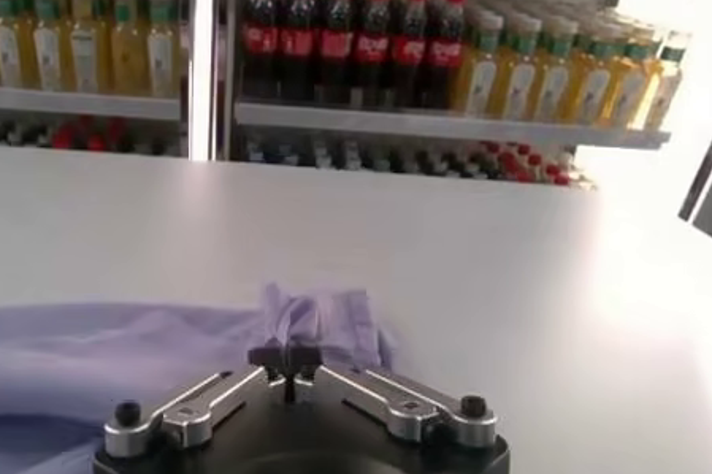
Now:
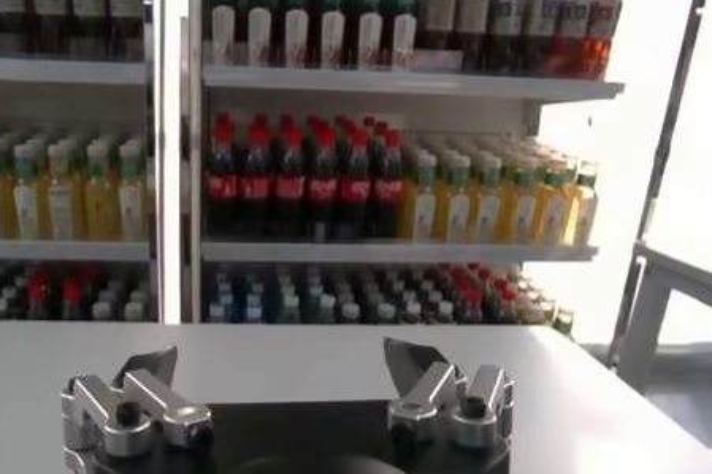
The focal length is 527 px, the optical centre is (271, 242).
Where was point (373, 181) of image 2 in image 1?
[429, 42]
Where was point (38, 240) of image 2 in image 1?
[61, 91]
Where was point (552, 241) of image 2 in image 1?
[619, 124]
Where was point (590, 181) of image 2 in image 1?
[677, 55]
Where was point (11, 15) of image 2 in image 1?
out of view
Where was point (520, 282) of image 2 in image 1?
[572, 173]
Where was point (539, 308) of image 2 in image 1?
hidden
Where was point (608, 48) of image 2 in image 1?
out of view
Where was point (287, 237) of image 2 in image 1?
[328, 102]
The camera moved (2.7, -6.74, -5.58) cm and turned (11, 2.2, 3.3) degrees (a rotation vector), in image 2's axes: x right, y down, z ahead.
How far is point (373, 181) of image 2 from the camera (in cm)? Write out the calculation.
Same point in image 1: (429, 42)
Lens distortion: small
Corrected for the turn = (429, 42) rotated by (-11, -2.2, -3.3) degrees = (391, 145)
Shift in y = 145 - 181 = -36 px
Pixels from centre = 145 - 242 = -97 px
Depth = (focal length * move down - pixels from centre * move ahead) / shift = (527 * (-6.74) - (-97) * (-5.58)) / (-36) = (-3551.98 - 541.26) / (-36) = -4093.24 / (-36) = 113.7 cm
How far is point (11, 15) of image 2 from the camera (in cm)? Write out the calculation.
Same point in image 1: out of view, so can't triangulate
Estimated depth ~ 102.1 cm
